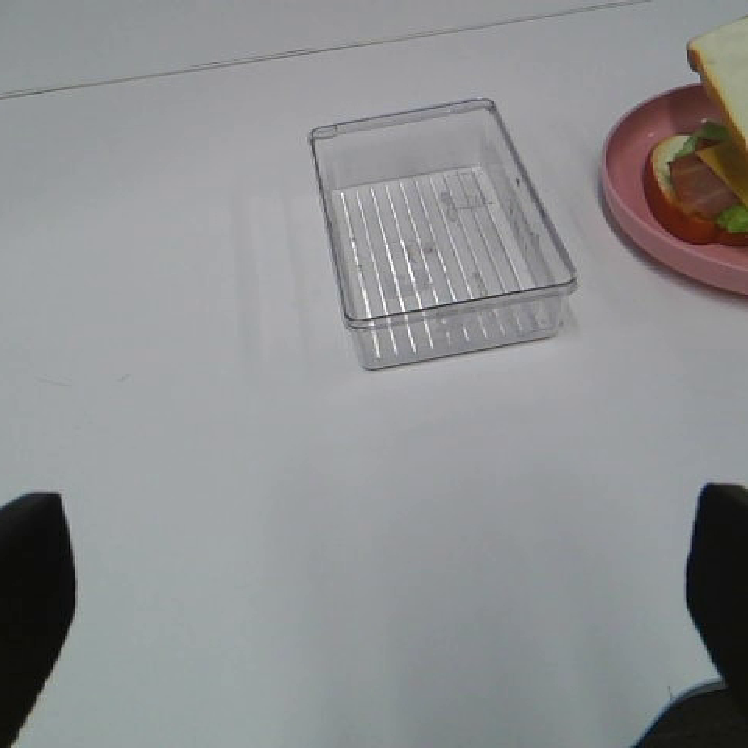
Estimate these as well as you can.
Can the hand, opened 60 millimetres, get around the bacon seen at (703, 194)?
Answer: Yes
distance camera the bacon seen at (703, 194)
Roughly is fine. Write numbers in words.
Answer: Four hundred ninety-one millimetres
